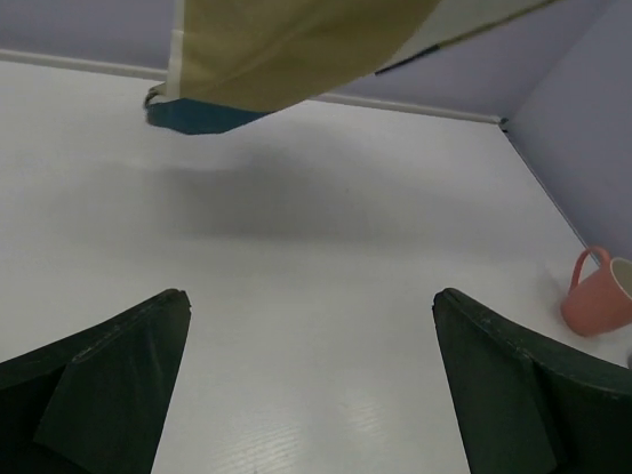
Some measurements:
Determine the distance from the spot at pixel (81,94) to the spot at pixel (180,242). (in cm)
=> Roughly 24.4 centimetres in a straight line.
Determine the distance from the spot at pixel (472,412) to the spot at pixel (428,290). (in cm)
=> Roughly 46.1 centimetres in a straight line.
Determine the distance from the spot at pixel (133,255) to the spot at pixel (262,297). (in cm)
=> Roughly 13.4 centimetres in a straight line.
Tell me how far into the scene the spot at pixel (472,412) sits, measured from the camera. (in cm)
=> About 11.3 centimetres from the camera.
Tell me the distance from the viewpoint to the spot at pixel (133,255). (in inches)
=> Estimated at 17.5 inches.
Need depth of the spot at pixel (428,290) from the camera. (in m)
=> I'd estimate 0.562 metres.
